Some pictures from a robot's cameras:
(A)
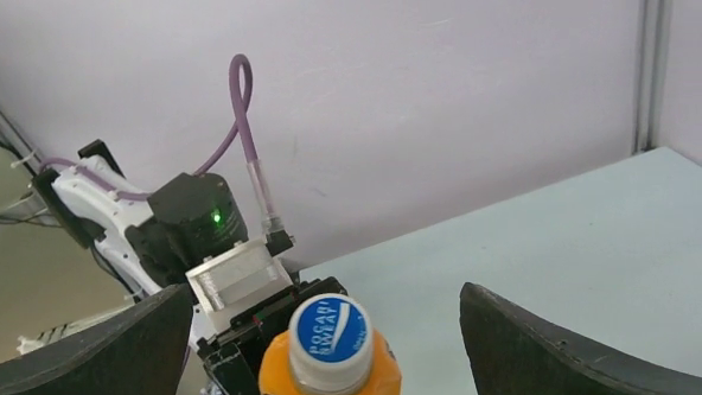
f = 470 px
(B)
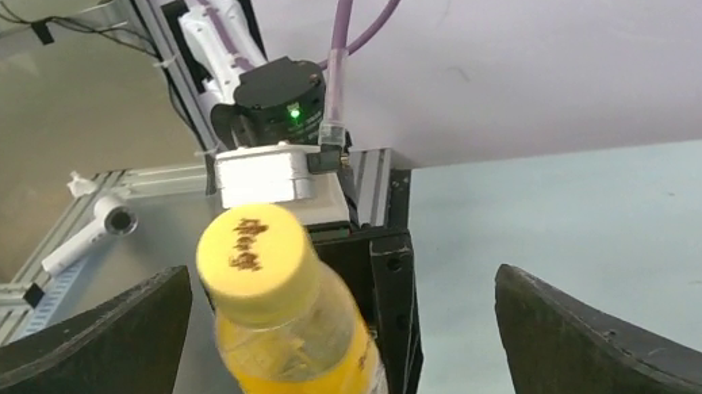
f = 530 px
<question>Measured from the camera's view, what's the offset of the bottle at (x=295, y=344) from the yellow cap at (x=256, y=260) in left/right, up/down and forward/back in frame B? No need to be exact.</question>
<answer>right: 1 cm; down: 3 cm; forward: 2 cm</answer>
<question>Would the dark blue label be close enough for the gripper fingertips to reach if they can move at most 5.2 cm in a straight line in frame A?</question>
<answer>yes</answer>
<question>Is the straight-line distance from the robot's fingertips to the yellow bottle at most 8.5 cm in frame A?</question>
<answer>yes</answer>
